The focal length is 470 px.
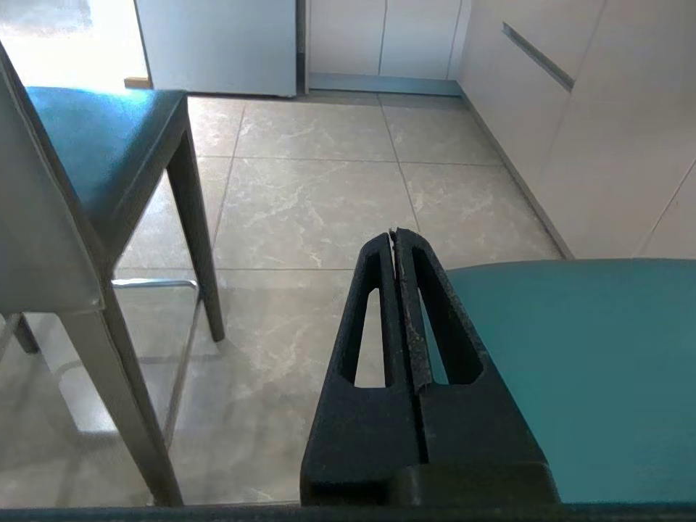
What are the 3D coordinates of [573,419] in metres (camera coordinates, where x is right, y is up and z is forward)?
(0.135, -0.094, 0.274)

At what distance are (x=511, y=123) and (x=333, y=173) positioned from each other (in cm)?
64.6

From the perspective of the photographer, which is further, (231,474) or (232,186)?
(232,186)

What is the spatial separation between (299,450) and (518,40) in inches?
57.40

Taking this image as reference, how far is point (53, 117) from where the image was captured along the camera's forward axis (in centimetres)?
60.2

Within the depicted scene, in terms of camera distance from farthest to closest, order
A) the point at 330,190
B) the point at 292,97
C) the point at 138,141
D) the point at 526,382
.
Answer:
the point at 292,97, the point at 330,190, the point at 138,141, the point at 526,382

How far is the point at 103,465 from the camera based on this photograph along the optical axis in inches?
33.53

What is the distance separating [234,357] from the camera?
3.443ft

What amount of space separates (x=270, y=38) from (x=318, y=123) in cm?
40.5

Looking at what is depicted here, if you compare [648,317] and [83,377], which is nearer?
[648,317]

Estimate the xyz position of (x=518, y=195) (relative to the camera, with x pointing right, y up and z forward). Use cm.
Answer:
(60.5, 23.3, 164.9)

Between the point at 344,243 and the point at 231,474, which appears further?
the point at 344,243

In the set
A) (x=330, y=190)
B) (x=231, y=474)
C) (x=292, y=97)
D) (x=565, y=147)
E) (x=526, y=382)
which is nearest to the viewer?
(x=526, y=382)

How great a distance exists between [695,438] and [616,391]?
4.7 cm

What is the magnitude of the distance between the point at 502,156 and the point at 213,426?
4.587 feet

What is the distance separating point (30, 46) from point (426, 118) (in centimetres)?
203.9

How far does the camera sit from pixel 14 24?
8.608 ft

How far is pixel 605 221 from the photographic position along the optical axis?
1109mm

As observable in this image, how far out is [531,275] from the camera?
1.229 ft

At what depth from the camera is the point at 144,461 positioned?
0.600 m

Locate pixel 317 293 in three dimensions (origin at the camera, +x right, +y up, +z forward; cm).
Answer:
(-7.6, -8.5, 121.8)

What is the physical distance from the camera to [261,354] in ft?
3.480

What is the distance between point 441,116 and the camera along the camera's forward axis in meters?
2.086
